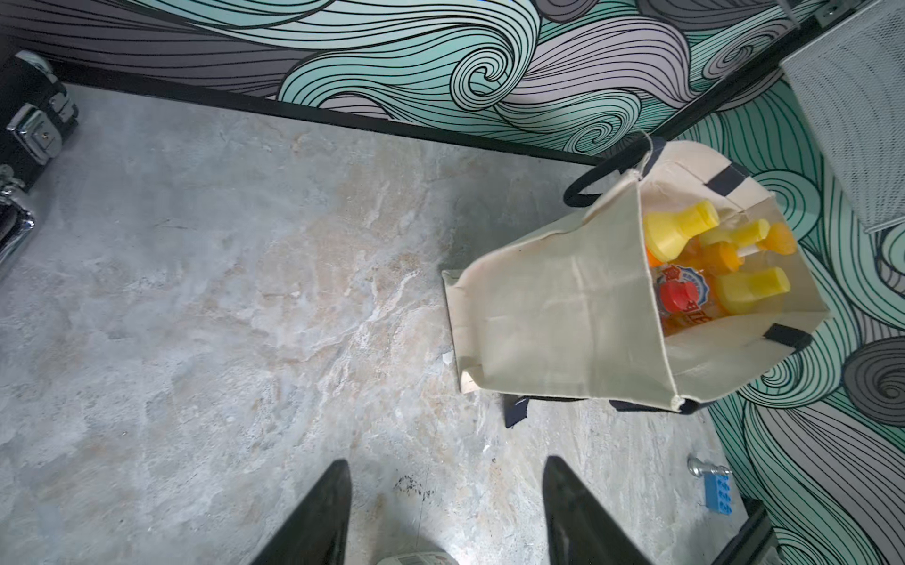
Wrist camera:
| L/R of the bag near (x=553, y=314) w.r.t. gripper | right |
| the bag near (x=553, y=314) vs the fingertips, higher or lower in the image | higher |
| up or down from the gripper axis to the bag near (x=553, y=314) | down |
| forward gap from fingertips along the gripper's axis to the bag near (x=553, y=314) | 0.17 m |
